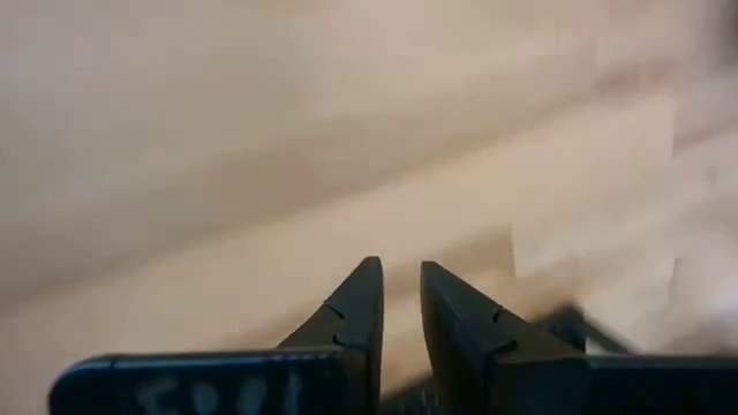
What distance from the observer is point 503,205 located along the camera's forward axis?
215mm

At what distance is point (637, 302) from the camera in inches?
11.33

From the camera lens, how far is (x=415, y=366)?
0.774ft

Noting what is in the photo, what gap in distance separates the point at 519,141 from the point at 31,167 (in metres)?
0.220

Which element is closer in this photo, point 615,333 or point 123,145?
point 123,145

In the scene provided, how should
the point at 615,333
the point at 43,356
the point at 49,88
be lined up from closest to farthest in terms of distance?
the point at 49,88, the point at 43,356, the point at 615,333

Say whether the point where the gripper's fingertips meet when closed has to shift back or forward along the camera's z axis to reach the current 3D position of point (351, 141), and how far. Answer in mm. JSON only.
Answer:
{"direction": "forward", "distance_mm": 65}

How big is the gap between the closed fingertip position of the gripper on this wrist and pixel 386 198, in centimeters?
8.4

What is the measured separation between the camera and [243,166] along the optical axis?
16.3 centimetres

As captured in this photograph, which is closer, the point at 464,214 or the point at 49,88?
the point at 49,88

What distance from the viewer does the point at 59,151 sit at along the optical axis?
14.0 centimetres

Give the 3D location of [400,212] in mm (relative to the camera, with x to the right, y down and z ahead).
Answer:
(15, 1, 195)

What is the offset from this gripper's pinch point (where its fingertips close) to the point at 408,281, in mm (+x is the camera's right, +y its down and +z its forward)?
(11, 21, 102)

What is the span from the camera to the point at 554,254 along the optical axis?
24.1cm

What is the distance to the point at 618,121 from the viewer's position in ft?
0.725

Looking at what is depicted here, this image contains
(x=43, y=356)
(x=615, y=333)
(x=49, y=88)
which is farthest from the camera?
(x=615, y=333)

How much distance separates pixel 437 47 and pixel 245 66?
8.6 cm

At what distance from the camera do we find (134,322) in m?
0.171

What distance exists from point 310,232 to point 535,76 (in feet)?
0.462

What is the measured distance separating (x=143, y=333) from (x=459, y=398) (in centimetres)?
16.1

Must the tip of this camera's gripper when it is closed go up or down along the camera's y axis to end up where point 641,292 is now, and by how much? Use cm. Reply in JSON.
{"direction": "down", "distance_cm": 4.4}

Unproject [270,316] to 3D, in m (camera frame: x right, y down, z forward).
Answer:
(-0.052, 0.054, 0.192)

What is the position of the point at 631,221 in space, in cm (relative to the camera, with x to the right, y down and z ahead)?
(17.8, 0.7, 25.5)

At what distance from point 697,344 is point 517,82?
326 millimetres

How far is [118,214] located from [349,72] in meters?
0.115

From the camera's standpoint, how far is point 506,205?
0.708ft

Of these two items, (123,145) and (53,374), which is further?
(53,374)
